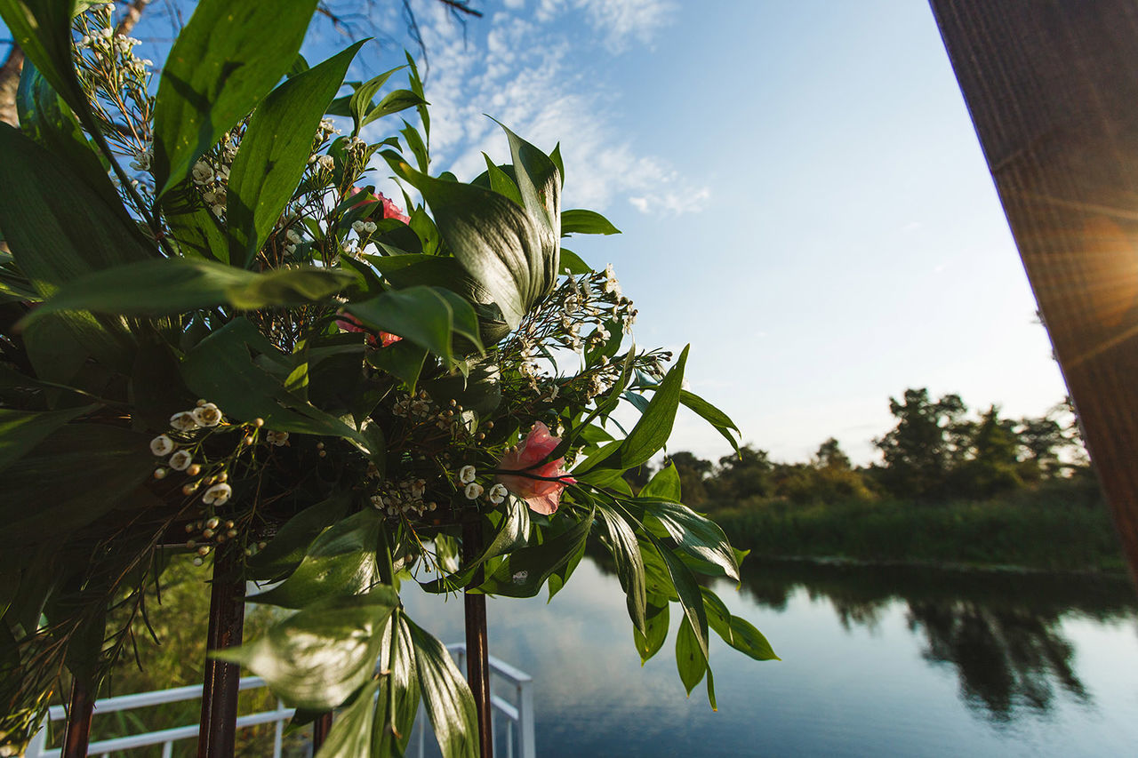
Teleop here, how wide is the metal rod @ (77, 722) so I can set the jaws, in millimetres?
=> I'd say 25 millimetres.
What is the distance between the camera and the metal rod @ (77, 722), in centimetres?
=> About 71.8 centimetres.
